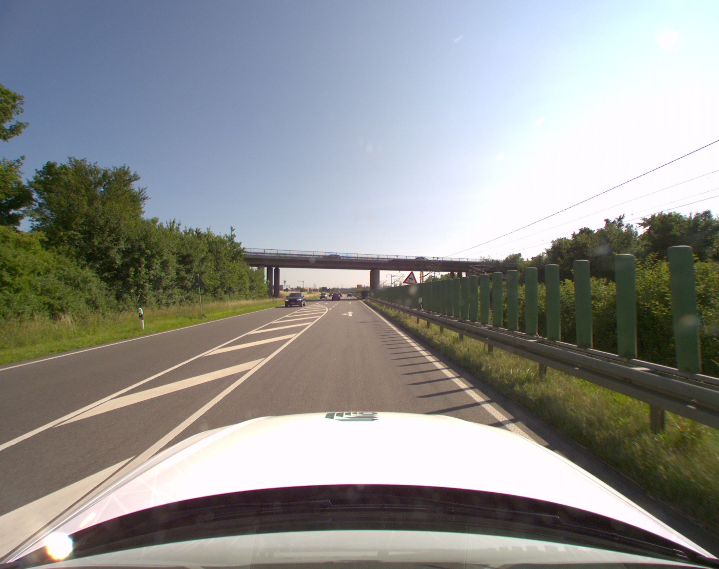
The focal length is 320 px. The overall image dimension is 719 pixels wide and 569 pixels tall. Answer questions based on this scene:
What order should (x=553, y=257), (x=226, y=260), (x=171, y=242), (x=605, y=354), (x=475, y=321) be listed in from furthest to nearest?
(x=553, y=257)
(x=226, y=260)
(x=171, y=242)
(x=475, y=321)
(x=605, y=354)

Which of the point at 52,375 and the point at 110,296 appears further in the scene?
the point at 110,296

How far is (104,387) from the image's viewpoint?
16.6 feet

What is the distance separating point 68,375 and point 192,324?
438 inches

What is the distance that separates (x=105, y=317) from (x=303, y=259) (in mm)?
44880

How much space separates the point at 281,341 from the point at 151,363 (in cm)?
369

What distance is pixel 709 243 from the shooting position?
3222cm

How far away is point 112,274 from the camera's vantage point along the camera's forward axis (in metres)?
17.6

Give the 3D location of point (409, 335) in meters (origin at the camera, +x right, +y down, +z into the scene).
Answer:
(1.69, 1.74, 10.99)

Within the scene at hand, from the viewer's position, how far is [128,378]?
5.61 meters

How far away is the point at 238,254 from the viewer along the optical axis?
4142 centimetres

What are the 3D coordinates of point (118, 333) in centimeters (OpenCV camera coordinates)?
(-946, 191, 1202)

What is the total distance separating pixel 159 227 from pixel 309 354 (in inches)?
861

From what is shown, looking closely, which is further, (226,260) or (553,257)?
(553,257)

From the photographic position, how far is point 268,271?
64.2m

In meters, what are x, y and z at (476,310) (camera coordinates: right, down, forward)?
(3.05, 0.69, 8.45)

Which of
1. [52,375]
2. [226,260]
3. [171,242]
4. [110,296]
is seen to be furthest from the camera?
[226,260]

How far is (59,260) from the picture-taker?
1454cm

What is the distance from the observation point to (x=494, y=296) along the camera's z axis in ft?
24.4

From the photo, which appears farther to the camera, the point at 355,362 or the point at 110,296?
the point at 110,296

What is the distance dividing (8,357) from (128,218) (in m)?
13.5

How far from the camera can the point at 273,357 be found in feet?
24.3

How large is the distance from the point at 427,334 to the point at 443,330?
28.7 inches
